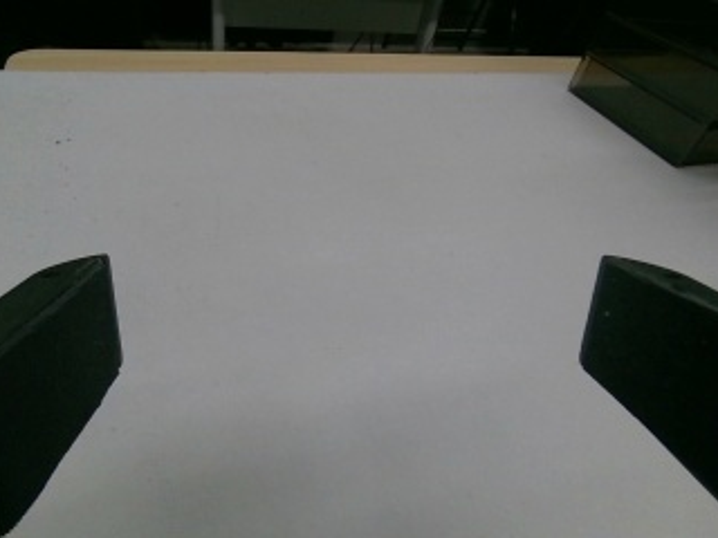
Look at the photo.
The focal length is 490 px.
Query: Give an estimate of the distance between point [555, 39] and point [52, 99].
a) 72.0 inches b) 153.8 inches c) 15.8 inches d) 33.7 inches
Result: a) 72.0 inches
Query: Checking: how far is point [510, 467] from my camera right now?
a) 14.1 inches b) 7.2 inches
Result: b) 7.2 inches
Query: Along the viewing direction, how far away is point [407, 68]?
a) 29.7 inches b) 12.9 inches c) 19.6 inches
Result: c) 19.6 inches
Query: how far away is point [173, 36] from point [526, 196]
a) 132.4 inches b) 72.6 inches
Result: b) 72.6 inches
